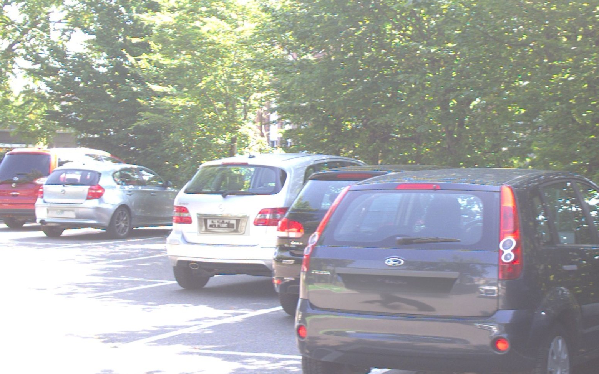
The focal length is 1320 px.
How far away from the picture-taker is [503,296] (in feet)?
24.5

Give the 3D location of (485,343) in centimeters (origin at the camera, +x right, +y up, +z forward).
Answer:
(105, -88, 742)

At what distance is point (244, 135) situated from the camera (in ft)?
82.9

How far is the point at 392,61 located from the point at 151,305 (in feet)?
28.6

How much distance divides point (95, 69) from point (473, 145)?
2060 cm

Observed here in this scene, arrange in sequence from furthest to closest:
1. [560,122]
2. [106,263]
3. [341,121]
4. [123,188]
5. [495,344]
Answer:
[123,188]
[341,121]
[106,263]
[560,122]
[495,344]

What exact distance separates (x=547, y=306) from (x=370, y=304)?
1037mm

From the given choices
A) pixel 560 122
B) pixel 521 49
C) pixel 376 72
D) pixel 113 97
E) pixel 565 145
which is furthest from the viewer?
pixel 113 97

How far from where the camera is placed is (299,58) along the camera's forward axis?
72.5ft

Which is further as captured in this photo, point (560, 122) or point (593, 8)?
point (560, 122)

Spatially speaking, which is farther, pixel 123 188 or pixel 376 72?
pixel 123 188

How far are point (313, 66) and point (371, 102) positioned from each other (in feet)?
5.37

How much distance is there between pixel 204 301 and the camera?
1443cm

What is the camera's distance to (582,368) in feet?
26.2

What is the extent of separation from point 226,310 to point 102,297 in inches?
72.1

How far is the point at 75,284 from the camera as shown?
1621cm

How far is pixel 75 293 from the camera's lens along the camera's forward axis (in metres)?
15.3

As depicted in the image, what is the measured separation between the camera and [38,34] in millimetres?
38598

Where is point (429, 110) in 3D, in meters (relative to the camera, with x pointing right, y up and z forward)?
(1.67, 0.97, 16.86)

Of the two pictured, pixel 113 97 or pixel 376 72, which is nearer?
pixel 376 72

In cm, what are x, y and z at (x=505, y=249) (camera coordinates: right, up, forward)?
(116, -35, 742)

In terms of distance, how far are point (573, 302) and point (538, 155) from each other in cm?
616

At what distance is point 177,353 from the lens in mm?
10674
